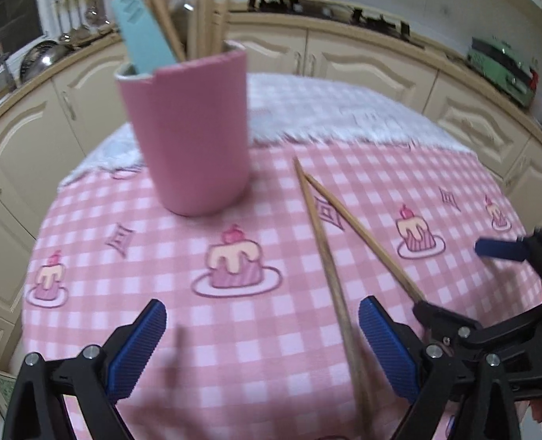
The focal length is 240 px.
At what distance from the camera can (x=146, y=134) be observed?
0.12 m

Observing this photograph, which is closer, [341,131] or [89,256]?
[89,256]

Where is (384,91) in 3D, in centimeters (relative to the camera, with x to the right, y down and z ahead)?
(35.1, -40.1, 61.3)

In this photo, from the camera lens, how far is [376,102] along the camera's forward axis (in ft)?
1.03

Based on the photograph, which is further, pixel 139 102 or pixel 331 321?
pixel 331 321

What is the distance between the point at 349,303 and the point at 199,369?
0.10m

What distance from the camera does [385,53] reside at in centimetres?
51.9

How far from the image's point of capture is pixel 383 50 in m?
0.52

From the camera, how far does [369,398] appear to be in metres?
0.10

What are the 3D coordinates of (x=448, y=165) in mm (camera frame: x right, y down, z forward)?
(222, -71, 238)

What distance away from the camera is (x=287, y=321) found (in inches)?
5.15

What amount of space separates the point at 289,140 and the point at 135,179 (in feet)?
0.50

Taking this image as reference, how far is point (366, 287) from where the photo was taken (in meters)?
0.14

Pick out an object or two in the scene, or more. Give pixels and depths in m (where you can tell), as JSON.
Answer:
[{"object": "white fluffy cloth", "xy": [337, 115], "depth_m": 0.269}, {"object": "pink cup", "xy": [188, 135], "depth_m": 0.120}, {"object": "teal-handled utensil", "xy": [141, 29]}, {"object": "metal bowl", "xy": [43, 56]}, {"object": "pink checked cloth", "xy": [259, 363], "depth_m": 0.115}]

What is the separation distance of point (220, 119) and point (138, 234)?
0.339 ft

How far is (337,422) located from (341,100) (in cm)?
35.0

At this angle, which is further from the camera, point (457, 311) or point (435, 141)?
point (435, 141)

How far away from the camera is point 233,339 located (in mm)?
123
